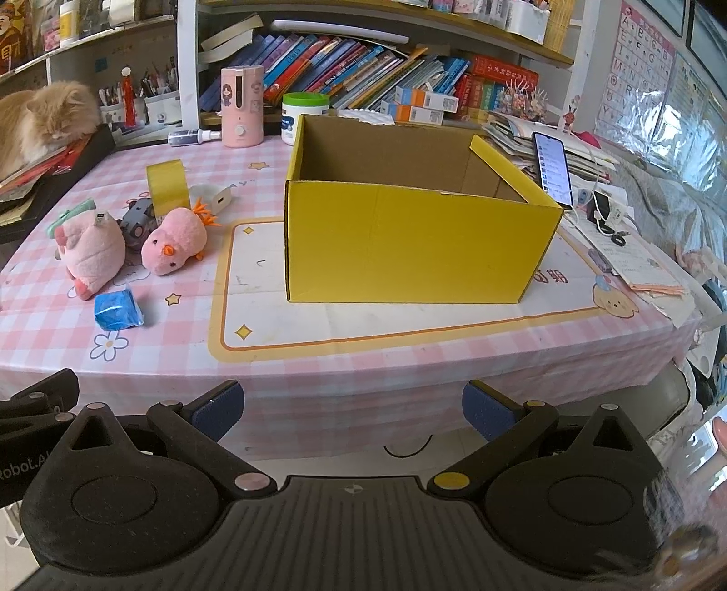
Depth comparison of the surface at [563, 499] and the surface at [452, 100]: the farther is the surface at [452, 100].
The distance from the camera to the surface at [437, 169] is 0.442 metres.
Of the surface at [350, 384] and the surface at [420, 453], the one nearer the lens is the surface at [350, 384].
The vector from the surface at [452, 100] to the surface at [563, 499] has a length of 0.862 metres.
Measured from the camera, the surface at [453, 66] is 0.682 metres away.
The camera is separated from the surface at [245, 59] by 0.603 metres.
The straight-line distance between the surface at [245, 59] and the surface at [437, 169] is 0.540 metres.
